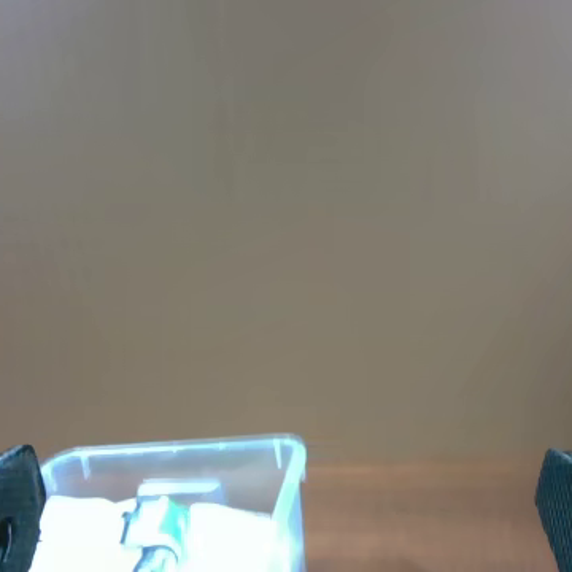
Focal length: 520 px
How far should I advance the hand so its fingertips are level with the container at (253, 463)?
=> About 12 inches
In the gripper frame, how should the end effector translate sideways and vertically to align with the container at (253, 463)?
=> 2 inches left, 12 inches down
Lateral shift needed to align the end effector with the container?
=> 2 inches left
